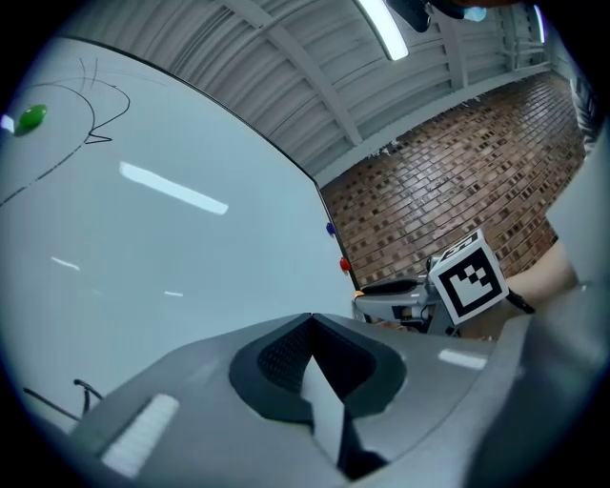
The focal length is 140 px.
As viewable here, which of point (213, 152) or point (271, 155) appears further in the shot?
point (271, 155)

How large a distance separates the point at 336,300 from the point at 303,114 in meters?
1.619

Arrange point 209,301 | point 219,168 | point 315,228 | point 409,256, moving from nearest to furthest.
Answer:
point 209,301, point 219,168, point 315,228, point 409,256

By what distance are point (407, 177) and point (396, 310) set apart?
113.2 centimetres

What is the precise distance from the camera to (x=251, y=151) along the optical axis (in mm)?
225

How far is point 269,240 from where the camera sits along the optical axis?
5.94 inches

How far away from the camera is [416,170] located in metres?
0.860

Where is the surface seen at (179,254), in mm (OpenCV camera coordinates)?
(-81, 7, 74)

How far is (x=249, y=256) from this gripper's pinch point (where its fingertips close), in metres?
0.072

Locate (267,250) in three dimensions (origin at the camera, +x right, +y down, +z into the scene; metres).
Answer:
(-0.040, 0.007, 0.141)

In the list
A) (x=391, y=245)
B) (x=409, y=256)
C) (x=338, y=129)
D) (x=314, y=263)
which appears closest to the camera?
(x=314, y=263)

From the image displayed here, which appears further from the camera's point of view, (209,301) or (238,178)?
(238,178)

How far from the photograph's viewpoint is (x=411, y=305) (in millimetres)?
144

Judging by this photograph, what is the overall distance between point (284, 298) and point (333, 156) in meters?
1.832

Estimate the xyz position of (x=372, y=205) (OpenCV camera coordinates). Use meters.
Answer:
(0.497, -0.289, 1.023)

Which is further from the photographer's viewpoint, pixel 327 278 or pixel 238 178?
pixel 327 278

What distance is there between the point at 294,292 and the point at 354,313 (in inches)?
5.34

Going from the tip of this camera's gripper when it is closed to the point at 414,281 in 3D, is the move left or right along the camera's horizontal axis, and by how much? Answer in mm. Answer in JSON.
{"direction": "right", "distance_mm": 154}

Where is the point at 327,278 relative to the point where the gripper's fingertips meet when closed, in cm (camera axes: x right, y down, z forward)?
(2.2, -0.1, 9.8)

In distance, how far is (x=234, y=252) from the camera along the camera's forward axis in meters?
0.110

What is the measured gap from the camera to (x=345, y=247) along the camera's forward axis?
3.487ft

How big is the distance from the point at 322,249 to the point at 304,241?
49mm

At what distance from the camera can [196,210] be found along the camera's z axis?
9.8 centimetres

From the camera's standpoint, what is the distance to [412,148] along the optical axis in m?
0.913

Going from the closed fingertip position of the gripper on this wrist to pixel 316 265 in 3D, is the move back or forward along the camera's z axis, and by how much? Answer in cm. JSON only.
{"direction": "forward", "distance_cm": 9.4}

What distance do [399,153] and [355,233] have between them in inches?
31.41

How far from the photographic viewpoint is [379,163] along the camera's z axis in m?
1.071
